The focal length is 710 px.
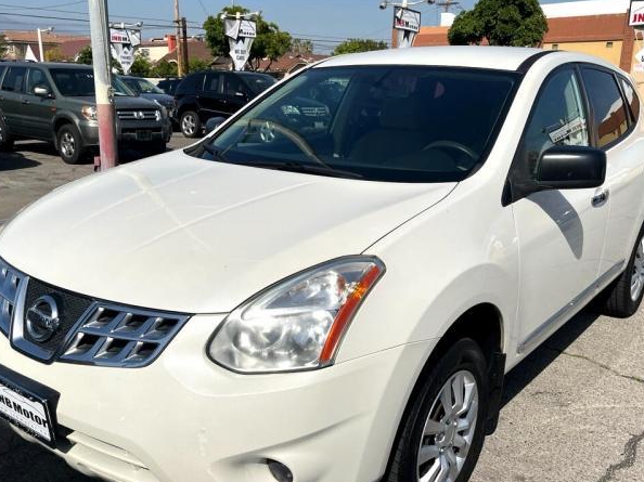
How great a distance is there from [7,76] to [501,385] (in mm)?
13525

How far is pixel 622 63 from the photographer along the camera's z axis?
153 ft

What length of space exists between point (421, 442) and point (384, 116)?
5.38 feet

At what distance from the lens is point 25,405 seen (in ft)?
7.41

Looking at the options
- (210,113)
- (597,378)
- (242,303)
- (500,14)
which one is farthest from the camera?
(500,14)

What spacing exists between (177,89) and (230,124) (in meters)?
15.2

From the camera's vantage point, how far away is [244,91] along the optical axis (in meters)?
17.1

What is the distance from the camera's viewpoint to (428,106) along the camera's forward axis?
3358 millimetres

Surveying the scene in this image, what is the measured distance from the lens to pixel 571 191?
347 cm

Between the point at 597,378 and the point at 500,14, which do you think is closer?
the point at 597,378

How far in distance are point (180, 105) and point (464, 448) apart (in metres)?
16.4

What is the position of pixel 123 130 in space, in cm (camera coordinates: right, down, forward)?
(-352, -195, 1260)

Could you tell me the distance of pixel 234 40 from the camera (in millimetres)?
23367

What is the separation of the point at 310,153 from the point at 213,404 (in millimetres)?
1629

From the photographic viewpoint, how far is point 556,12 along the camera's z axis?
170 feet

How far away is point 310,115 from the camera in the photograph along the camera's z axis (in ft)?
12.1

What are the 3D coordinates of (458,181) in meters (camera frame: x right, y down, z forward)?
(0.53, -0.23, 2.79)

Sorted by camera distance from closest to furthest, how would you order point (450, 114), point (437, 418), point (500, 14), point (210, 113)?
1. point (437, 418)
2. point (450, 114)
3. point (210, 113)
4. point (500, 14)

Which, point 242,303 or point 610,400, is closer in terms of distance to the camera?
point 242,303

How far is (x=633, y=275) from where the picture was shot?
4.91m

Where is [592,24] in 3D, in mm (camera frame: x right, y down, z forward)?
(18137, -14516, 48221)

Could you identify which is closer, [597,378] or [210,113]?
[597,378]

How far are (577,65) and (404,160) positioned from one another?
141cm
